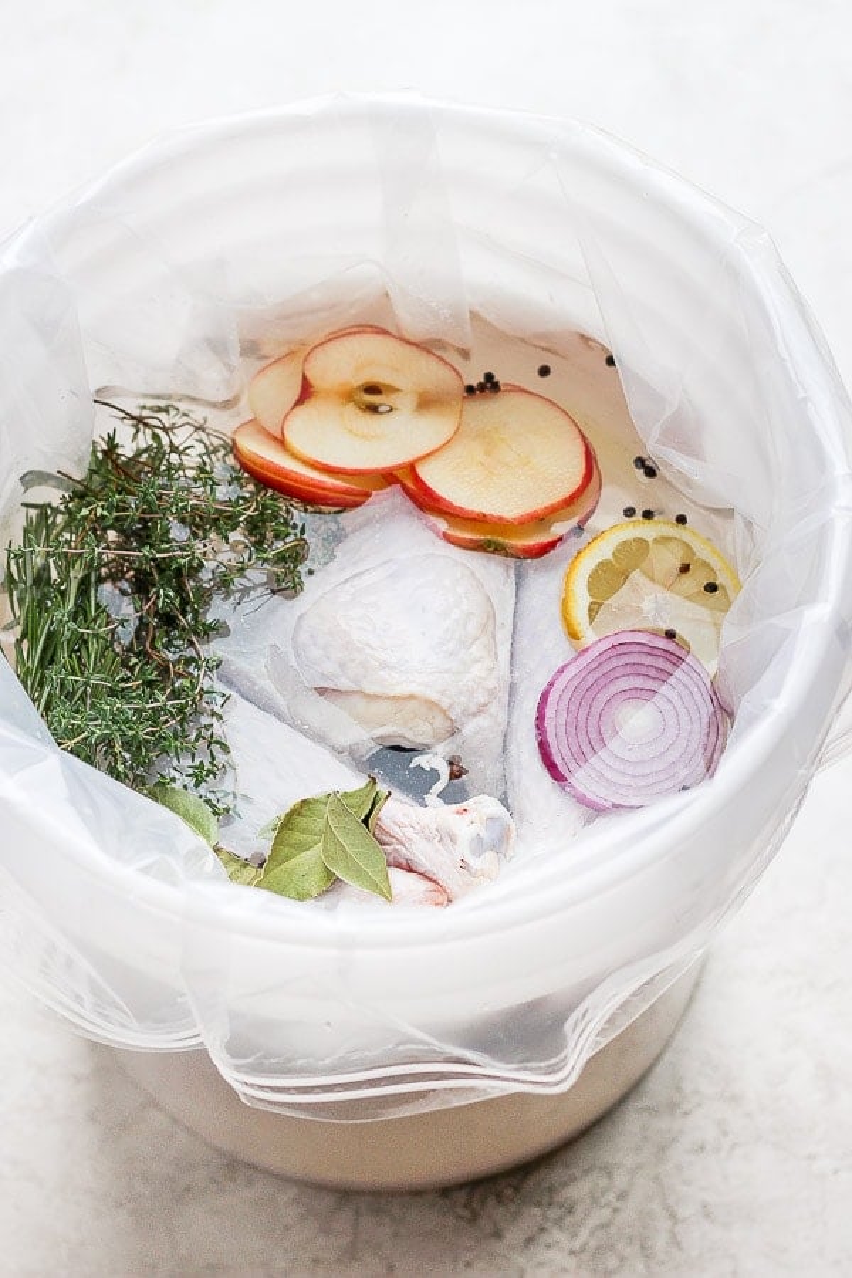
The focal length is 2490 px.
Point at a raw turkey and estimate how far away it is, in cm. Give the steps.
Location: (388, 645)
Edges: (229, 625), (507, 659)
Size in the image = sqrt((507 - 229)^2 + (659 - 625)^2) = 280 px
True size ≈ 11.5 cm
Distance = focal length * true size / size in the image = 2490 * 11.5 / 280 = 102.3 cm
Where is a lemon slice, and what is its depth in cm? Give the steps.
Location: (651, 587)
Edges: (565, 580), (737, 592)
Size in the image = sqrt((737 - 565)^2 + (592 - 580)^2) = 172 px
True size ≈ 7.2 cm
Distance = focal length * true size / size in the image = 2490 * 7.2 / 172 = 104.2 cm
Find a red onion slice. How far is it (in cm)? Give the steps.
Location: (629, 722)
Edges: (538, 749), (716, 696)
Size in the image = sqrt((716 - 538)^2 + (749 - 696)^2) = 186 px
True size ≈ 7.3 cm
Distance = focal length * true size / size in the image = 2490 * 7.3 / 186 = 97.7 cm
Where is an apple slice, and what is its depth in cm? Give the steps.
Location: (506, 460)
Edges: (408, 487), (587, 440)
Size in the image = sqrt((587 - 408)^2 + (487 - 440)^2) = 185 px
True size ≈ 7.9 cm
Distance = focal length * true size / size in the image = 2490 * 7.9 / 185 = 106.3 cm
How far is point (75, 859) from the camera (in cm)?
84.6
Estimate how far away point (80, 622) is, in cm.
100.6
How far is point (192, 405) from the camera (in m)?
1.096
